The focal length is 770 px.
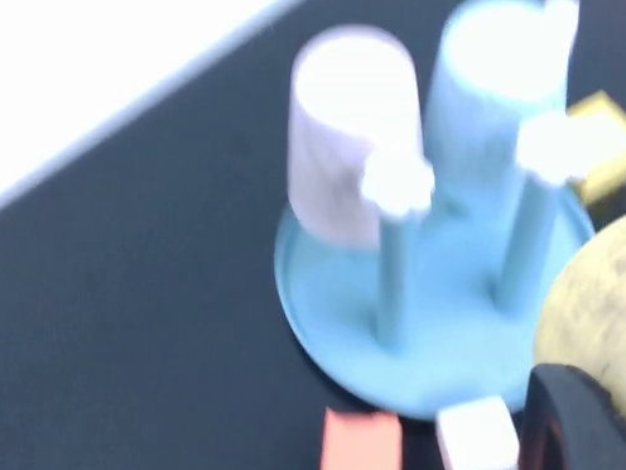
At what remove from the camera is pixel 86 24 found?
0.54 metres

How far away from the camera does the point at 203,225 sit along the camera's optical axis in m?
0.55

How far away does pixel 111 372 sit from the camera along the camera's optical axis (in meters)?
0.48

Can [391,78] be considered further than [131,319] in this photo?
No

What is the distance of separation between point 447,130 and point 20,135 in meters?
0.31

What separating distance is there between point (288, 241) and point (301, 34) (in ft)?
0.76

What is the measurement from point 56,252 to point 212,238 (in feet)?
0.37

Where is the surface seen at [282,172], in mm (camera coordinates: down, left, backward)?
(-47, 23, -576)

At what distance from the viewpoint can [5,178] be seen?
571 mm

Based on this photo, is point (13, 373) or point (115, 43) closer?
point (13, 373)

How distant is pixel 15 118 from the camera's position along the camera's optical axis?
54.3 centimetres

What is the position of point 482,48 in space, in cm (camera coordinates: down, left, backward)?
(-9.8, -9.0, -40.7)

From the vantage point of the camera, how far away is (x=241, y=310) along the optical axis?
503mm

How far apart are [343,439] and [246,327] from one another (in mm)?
124

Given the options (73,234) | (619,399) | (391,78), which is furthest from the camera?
(73,234)

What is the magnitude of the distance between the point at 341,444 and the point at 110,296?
0.21 m

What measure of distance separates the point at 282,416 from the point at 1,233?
0.26 metres

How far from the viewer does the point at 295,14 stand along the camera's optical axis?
69.0 centimetres

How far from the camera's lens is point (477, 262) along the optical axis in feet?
1.66

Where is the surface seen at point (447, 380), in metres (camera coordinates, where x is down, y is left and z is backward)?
(0.086, -0.079, -0.457)

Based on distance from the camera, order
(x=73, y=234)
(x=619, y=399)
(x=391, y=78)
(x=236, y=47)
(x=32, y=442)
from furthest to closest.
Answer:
(x=236, y=47)
(x=73, y=234)
(x=32, y=442)
(x=391, y=78)
(x=619, y=399)

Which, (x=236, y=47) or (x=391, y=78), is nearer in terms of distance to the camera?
(x=391, y=78)

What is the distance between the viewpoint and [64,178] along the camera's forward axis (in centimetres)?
58.7
